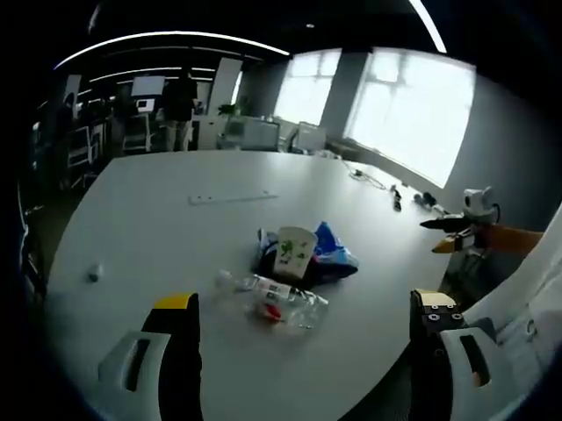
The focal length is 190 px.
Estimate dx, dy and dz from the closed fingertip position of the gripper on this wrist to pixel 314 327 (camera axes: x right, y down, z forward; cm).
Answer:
(2.7, 13.1, 14.1)

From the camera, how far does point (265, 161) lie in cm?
96.9

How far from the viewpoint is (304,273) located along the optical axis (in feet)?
1.05

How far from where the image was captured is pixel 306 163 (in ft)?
3.78

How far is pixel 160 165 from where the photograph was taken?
0.62 meters

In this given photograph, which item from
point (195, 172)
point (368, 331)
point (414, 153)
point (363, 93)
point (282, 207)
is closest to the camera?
point (368, 331)

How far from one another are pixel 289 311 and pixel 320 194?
57.3 cm

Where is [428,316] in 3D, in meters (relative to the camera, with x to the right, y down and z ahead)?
(0.064, 0.050, 0.067)

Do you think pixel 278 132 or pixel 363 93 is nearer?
pixel 278 132

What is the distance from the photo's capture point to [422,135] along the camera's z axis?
1.82 metres

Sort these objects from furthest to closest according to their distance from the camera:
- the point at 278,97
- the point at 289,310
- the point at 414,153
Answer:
the point at 278,97 > the point at 414,153 > the point at 289,310

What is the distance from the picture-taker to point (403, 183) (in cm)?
168.3

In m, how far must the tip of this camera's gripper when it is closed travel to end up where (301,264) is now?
0.19

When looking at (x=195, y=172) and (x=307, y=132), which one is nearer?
(x=195, y=172)

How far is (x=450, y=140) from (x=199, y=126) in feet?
11.58

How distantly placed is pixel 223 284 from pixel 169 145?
266.1cm

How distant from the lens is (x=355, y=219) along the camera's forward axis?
64.2cm

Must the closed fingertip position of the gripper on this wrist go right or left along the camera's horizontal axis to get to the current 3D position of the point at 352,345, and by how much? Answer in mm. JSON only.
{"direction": "right", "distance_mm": 89}

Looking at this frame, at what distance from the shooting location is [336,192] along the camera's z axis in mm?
831

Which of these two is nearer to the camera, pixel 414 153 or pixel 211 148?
pixel 414 153

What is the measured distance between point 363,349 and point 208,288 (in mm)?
282

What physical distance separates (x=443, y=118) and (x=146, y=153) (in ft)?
12.56

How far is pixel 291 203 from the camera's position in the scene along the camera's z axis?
0.63 meters

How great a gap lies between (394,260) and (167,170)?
0.88m

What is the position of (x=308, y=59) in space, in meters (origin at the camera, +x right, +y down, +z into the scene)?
(0.191, -3.489, 3.030)

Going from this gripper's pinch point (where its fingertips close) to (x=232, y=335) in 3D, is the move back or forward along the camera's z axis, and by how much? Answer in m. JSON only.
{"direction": "forward", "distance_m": 0.093}

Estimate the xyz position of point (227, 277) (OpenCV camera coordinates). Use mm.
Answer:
(-118, 100, 278)
